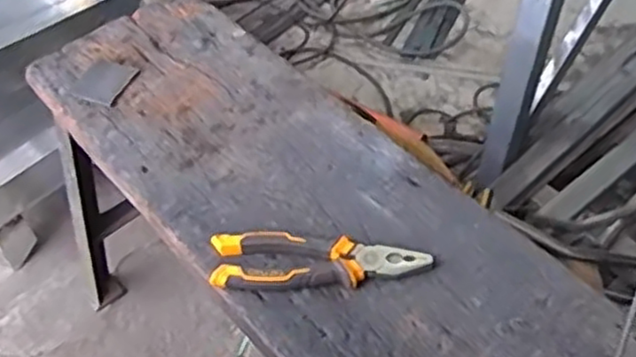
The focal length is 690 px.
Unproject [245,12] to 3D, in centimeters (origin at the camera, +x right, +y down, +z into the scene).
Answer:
(-21.4, -48.7, 199.8)

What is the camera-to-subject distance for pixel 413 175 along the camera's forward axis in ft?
2.329

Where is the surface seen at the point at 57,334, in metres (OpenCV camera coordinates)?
(-0.393, 0.235, 1.045)

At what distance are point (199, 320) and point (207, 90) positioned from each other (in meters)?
0.410

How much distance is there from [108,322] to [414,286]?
58.9cm

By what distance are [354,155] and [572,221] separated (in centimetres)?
71.2

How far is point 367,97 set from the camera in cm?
177.3

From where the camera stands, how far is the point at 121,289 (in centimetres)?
108.3

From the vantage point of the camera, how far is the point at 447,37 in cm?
189.5

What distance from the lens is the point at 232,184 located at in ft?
2.328

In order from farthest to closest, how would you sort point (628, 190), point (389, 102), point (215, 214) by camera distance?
1. point (389, 102)
2. point (628, 190)
3. point (215, 214)

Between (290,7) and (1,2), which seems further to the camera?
(290,7)

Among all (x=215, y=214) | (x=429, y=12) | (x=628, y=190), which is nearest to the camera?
(x=215, y=214)

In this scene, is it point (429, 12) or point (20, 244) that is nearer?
point (20, 244)

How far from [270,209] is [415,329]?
0.607 feet

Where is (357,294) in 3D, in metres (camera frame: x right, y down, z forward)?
(0.035, 0.104, 0.627)

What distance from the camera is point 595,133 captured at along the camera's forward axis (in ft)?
4.669

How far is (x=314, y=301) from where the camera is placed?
0.620m

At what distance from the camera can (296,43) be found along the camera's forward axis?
1.903 meters

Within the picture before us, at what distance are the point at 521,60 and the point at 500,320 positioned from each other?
660mm

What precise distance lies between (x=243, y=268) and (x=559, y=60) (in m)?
0.951

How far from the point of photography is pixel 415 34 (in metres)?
1.921

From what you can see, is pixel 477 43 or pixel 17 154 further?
pixel 477 43
